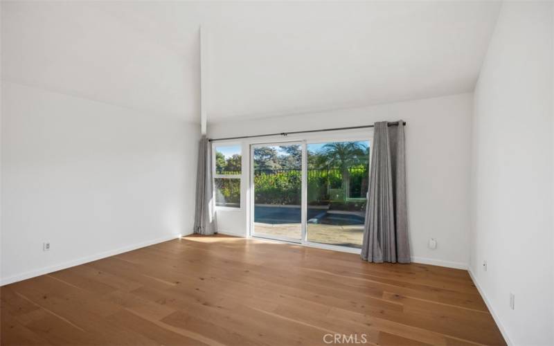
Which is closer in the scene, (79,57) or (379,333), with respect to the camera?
(379,333)

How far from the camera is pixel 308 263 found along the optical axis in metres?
3.68

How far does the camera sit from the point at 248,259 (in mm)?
3863

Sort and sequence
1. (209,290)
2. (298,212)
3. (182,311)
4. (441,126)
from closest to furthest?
(182,311) < (209,290) < (441,126) < (298,212)

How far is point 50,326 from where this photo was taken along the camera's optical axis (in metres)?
2.12

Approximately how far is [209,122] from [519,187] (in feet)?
16.2

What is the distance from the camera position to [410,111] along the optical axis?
376 cm

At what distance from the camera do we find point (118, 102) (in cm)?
387

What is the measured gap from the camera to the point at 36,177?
10.3 feet

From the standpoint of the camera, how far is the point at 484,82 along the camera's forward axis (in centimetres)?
267

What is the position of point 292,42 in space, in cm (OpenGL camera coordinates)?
(16, 132, -258)

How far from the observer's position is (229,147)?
546 cm

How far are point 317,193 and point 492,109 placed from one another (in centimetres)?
269

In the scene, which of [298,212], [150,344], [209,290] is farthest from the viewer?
[298,212]

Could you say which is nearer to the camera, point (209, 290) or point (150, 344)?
point (150, 344)

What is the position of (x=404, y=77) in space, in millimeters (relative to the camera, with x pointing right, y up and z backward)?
(1525, 1151, -3068)

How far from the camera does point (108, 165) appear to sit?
12.9 feet

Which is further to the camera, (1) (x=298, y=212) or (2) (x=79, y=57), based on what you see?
(1) (x=298, y=212)

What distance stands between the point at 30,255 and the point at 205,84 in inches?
120

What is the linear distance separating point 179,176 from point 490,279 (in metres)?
4.93

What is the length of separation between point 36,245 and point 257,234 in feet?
10.8

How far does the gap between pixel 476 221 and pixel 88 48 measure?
4.72m

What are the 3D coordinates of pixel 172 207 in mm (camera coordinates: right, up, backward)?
(-2051, -670, -5000)
